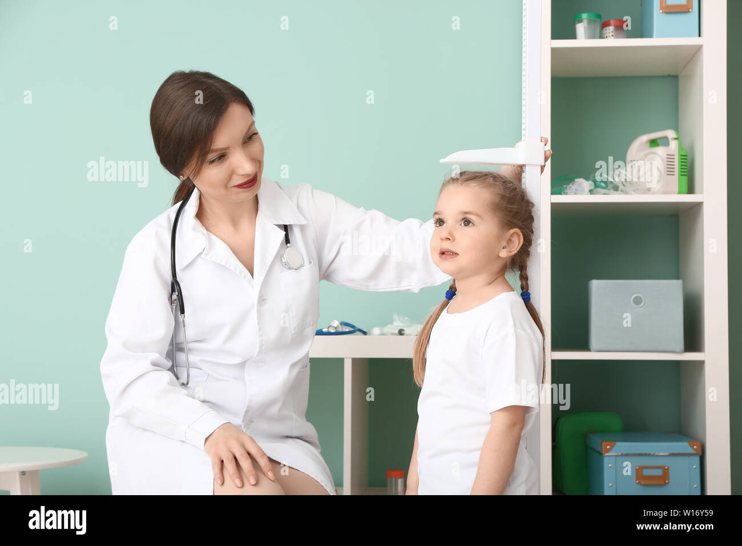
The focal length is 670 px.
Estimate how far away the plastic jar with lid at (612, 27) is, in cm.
209.4
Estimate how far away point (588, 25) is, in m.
2.117
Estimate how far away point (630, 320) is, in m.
1.989
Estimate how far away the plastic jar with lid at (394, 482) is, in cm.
203.7
